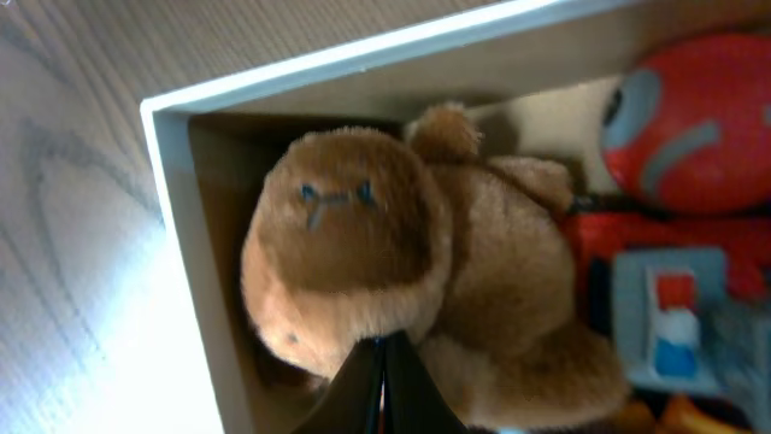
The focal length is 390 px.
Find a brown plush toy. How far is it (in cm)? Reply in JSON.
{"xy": [405, 240], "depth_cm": 9.7}
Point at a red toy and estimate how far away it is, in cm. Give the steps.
Location: (687, 140)
Edges: (686, 41), (686, 212)
Apparent size = 212 - 41 = 171 px
Real size ≈ 5.3 cm
Depth = focal length * real size / apparent size = 390 * 5.3 / 171 = 12.1 cm
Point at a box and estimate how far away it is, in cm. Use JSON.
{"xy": [525, 58], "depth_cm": 11.5}
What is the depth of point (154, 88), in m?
0.19
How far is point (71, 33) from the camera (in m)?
0.19
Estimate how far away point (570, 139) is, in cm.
17.3
